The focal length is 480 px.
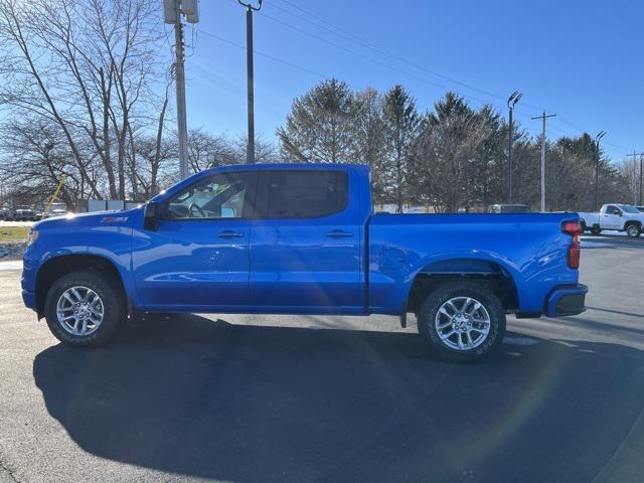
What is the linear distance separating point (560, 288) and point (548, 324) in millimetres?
2169

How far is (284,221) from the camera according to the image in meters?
4.98

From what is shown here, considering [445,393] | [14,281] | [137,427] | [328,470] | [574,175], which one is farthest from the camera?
[574,175]

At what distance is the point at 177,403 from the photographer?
3.90 m

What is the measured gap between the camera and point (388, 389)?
164 inches

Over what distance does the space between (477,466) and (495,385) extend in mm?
1450

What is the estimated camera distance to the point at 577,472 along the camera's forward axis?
291 centimetres

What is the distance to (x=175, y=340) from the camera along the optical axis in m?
5.75

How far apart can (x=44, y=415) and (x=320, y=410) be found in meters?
2.11

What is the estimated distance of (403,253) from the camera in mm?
4820

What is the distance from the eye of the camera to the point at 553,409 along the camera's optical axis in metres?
3.83

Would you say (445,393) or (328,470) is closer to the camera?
(328,470)

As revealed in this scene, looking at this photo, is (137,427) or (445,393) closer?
(137,427)

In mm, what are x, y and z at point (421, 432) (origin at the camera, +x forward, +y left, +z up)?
(3412, -706, -1358)

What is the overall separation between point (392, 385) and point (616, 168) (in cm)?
8103

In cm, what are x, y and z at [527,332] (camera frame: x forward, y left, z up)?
(621, -267, -118)

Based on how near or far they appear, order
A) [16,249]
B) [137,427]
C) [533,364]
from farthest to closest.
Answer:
[16,249] → [533,364] → [137,427]

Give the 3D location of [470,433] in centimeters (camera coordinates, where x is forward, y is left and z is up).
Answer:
(341, -106, -137)

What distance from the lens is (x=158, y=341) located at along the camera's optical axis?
569 centimetres

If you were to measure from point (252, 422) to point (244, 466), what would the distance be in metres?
0.61

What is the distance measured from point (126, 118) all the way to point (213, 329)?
21.2m

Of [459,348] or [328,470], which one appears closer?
[328,470]

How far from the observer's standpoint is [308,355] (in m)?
5.18
